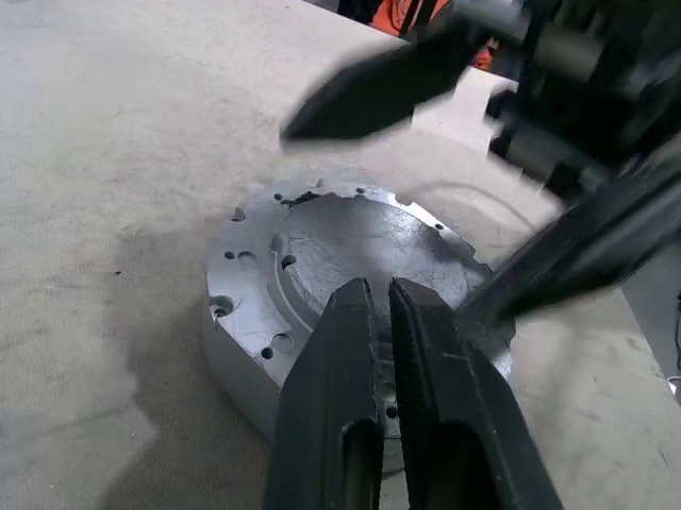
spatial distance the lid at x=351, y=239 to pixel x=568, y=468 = 4.2 inches
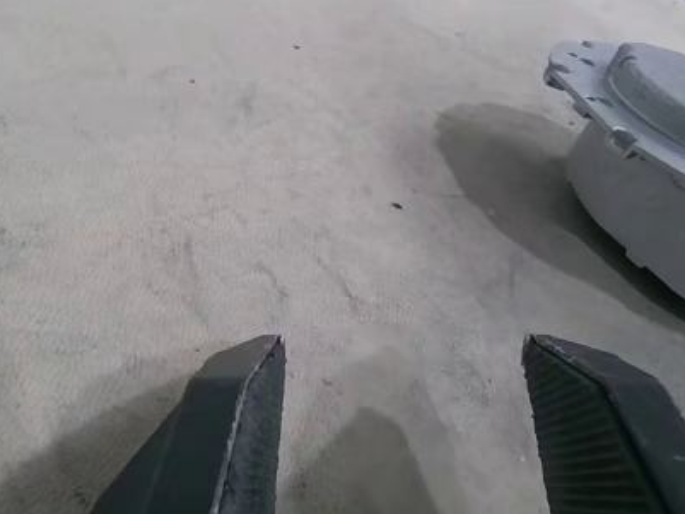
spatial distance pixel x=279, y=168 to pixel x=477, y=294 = 2.1 inches
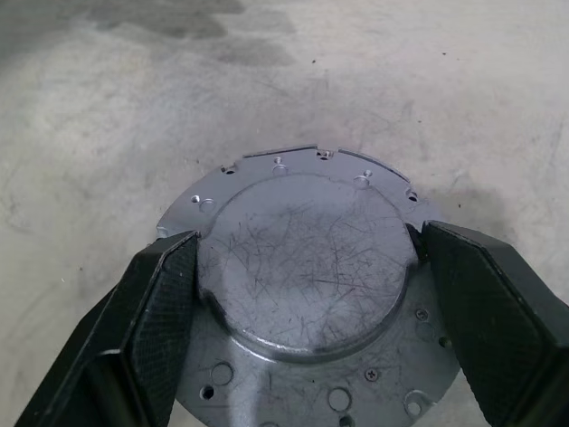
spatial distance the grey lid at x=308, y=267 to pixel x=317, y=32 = 7.0 inches
